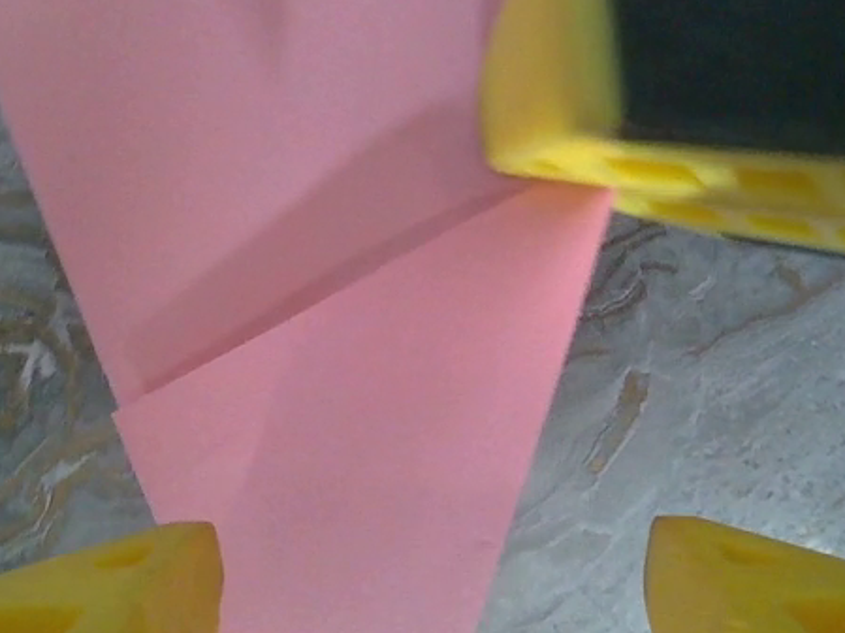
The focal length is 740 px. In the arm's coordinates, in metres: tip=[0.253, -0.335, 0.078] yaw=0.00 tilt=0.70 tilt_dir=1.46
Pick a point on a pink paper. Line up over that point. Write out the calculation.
Pink paper: pixel (379, 419)
Where the gripper would land: (420, 550)
Offset right in the image ≈ -0.007 m
Offset up in the image ≈ 0.018 m
Image right, in the arm's axes = (cos(yaw), sin(yaw)) = (cos(0.00), sin(0.00)) = (1.000, 0.000)
Image up, in the arm's axes = (-sin(yaw), cos(yaw)) = (0.000, 1.000)
Move = offset right × image right + offset up × image up = -0.007 × (1.000, 0.000) + 0.018 × (0.000, 1.000) = (-0.007, 0.018) m
Goal = tip + move = (0.253, -0.335) + (-0.007, 0.018) = (0.246, -0.317) m
Distance to move = √((-0.007)² + 0.018²) = 0.019 m
Already lined up (within 0.02 m)? 0.019 < 0.02, so yes
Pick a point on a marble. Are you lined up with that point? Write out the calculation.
Marble: pixel (810, 400)
Where the gripper would land: (420, 550)
Offset right in the image ≈ 0.090 m
Offset up in the image ≈ 0.026 m
Image right, in the arm's axes = (cos(yaw), sin(yaw)) = (cos(0.00), sin(0.00)) = (1.000, 0.000)
Image up, in the arm's axes = (-sin(yaw), cos(yaw)) = (0.000, 1.000)
Move = offset right × image right + offset up × image up = 0.090 × (1.000, 0.000) + 0.026 × (0.000, 1.000) = (0.090, 0.026) m
Goal = tip + move = (0.253, -0.335) + (0.090, 0.026) = (0.343, -0.309) m
Distance to move = √(0.090² + 0.026²) = 0.094 m
Lined up (within 0.02 m)? 0.094 ≥ 0.02, so no
